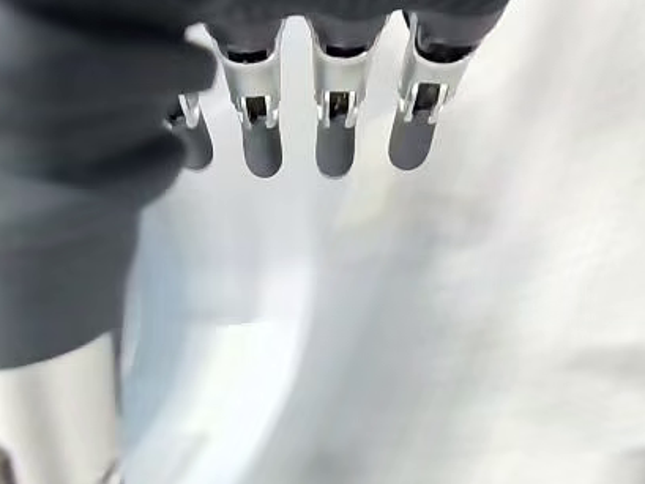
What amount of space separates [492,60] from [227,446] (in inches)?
17.13

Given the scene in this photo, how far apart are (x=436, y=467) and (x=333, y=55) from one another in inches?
18.78

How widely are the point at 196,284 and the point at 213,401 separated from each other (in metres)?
0.10

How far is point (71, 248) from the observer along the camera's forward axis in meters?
0.06

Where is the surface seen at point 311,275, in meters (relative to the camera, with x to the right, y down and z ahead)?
(-0.010, 0.028, 0.410)

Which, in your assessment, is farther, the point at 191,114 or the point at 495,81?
the point at 495,81

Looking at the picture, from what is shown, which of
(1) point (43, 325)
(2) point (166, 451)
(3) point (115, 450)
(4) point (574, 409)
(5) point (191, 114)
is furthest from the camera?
(4) point (574, 409)

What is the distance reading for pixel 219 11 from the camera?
0.07m

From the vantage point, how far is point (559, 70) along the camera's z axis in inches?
18.70

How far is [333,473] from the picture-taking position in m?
0.56

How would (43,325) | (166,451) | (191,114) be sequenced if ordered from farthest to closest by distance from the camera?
(166,451) → (191,114) → (43,325)

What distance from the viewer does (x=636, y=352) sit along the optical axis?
422 mm

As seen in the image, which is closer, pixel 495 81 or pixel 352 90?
pixel 352 90

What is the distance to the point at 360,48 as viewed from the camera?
13.9 cm

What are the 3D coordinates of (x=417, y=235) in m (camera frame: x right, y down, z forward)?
(0.099, -0.005, 0.534)

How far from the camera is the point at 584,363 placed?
443 millimetres

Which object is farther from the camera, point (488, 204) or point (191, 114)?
point (488, 204)

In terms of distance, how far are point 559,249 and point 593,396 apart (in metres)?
0.13

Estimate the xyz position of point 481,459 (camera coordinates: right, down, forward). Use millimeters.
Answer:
(157, 216, 482)

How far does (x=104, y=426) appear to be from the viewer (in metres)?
0.07

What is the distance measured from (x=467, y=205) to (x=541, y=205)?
0.07m

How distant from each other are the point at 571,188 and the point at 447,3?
416mm

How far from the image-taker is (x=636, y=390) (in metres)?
0.42
